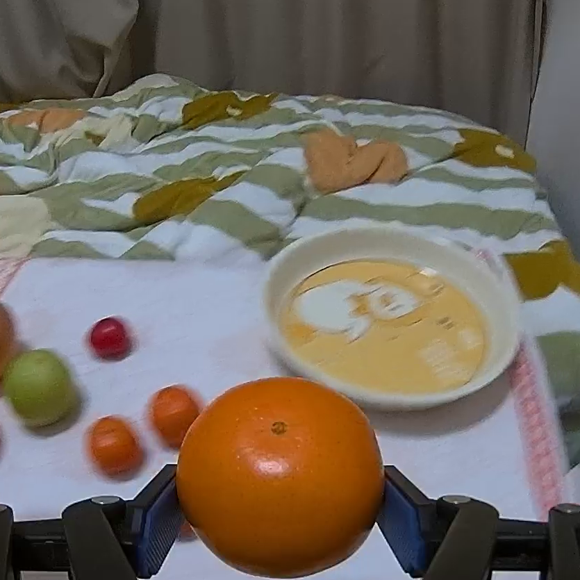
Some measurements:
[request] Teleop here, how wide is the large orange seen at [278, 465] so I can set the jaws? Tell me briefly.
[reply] About 4.9 cm, judging by the image.
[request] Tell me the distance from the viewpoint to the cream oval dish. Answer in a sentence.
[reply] It's 40.8 cm away.
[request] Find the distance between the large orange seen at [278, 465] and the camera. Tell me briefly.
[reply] 11.1 cm from the camera.
